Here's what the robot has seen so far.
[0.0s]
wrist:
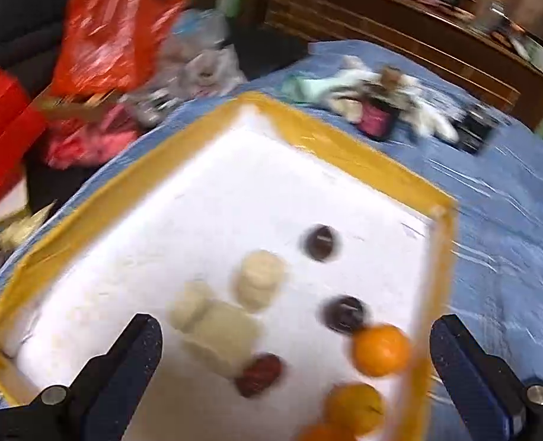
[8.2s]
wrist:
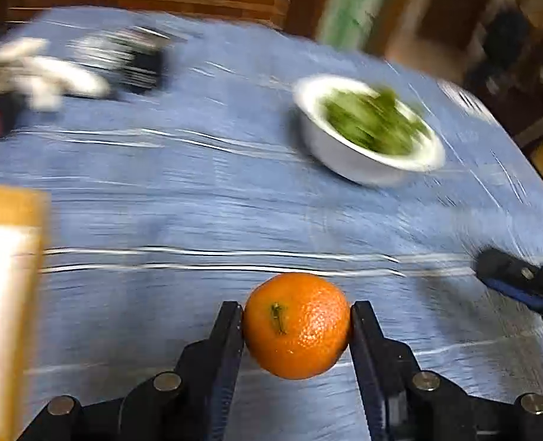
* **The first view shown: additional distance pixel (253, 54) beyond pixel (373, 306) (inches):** 30.7
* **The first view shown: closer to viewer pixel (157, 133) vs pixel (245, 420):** pixel (245, 420)
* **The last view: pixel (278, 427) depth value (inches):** 7.0
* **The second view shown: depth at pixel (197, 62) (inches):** 16.8
